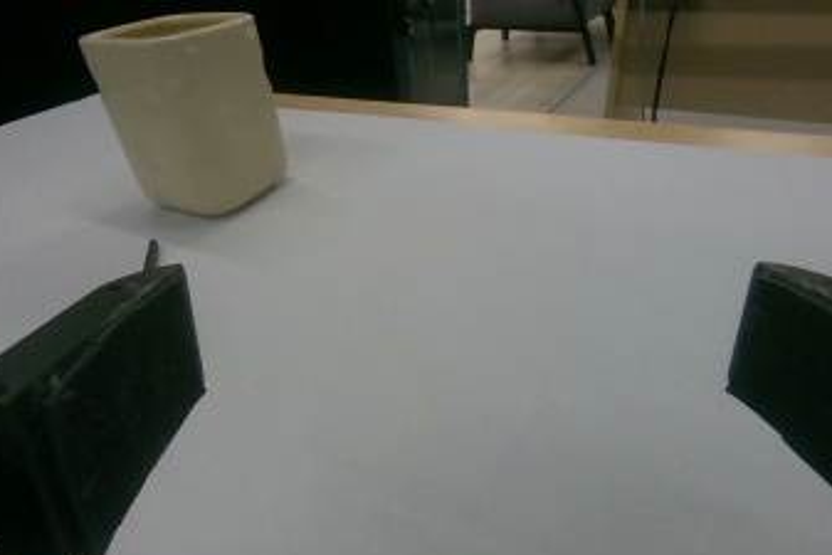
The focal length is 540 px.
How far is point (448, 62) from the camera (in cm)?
199.6
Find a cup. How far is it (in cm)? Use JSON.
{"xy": [174, 65], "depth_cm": 28.8}
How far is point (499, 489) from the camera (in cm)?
17.4
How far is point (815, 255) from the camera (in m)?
0.258
